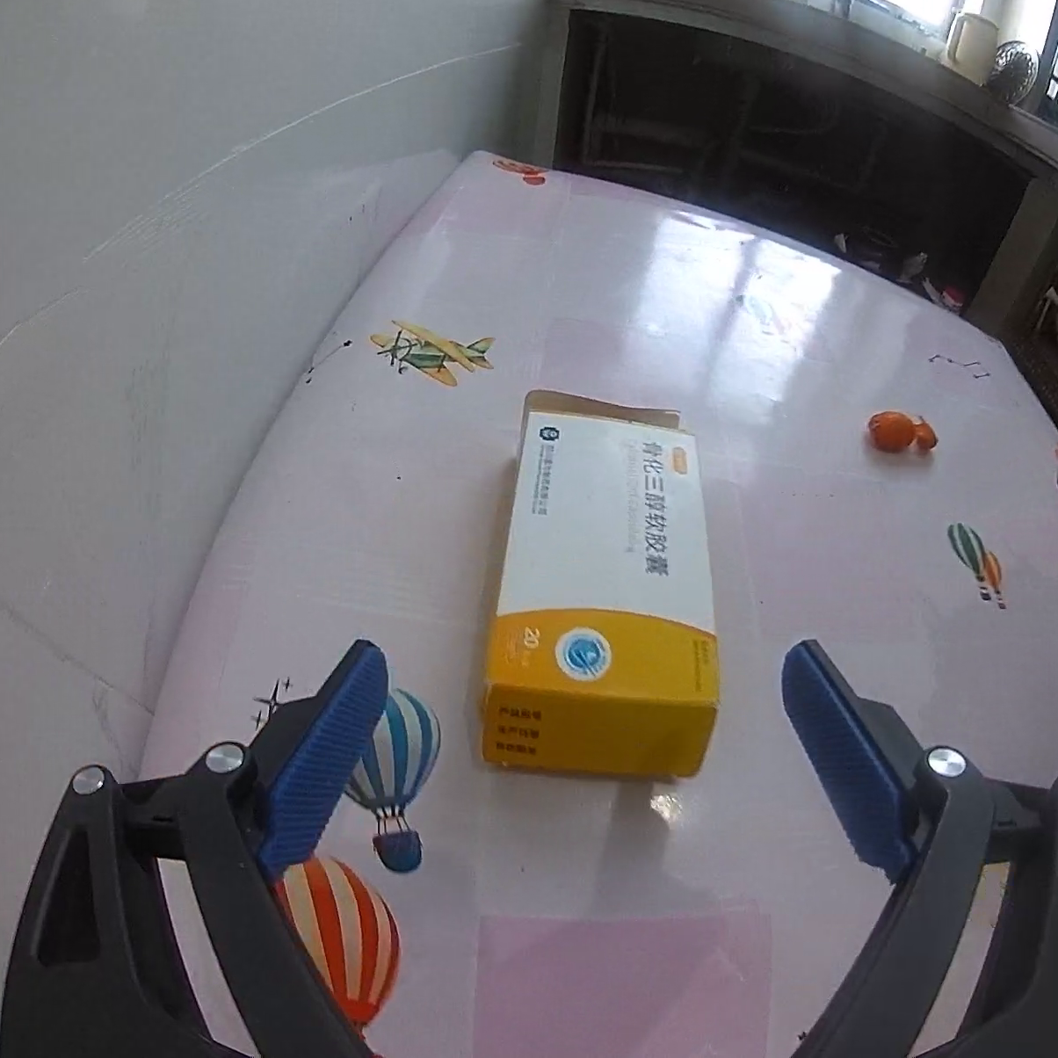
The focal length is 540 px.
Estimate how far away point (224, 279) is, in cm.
19.7
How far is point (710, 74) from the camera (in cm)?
96.3
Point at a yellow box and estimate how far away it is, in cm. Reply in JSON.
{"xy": [600, 659], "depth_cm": 15.5}
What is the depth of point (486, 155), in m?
0.49
